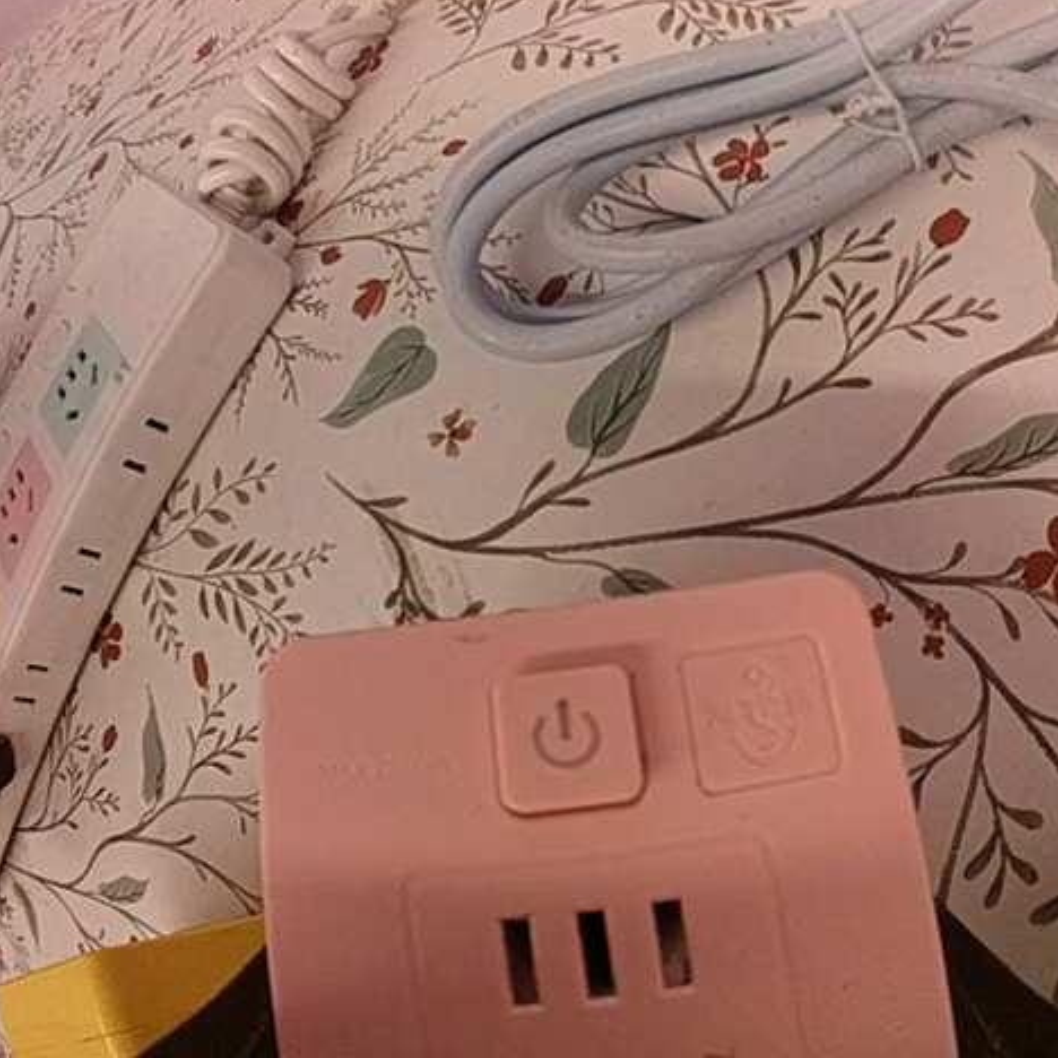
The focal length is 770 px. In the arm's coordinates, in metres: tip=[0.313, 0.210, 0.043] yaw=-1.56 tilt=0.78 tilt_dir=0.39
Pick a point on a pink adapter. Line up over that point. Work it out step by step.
Pink adapter: pixel (611, 830)
Spot straight below the gripper: (622, 906)
Gap right in the picture ≈ 0.014 m
Gap up in the picture ≈ 0.017 m
Picture right, in the arm's axes = (cos(yaw), sin(yaw)) = (cos(-1.56), sin(-1.56)) = (0.011, -1.000)
Picture up, in the arm's axes = (-sin(yaw), cos(yaw)) = (1.000, 0.011)
Move = gap right × picture right + gap up × picture up = 0.014 × (0.011, -1.000) + 0.017 × (1.000, 0.011) = (0.017, -0.014) m
Target = tip + move = (0.313, 0.210) + (0.017, -0.014) = (0.330, 0.196) m
Length of the move = √(0.017² + (-0.014)²) = 0.022 m
Lined up to begin with (within 0.02 m)? 0.022 ≥ 0.02, so no
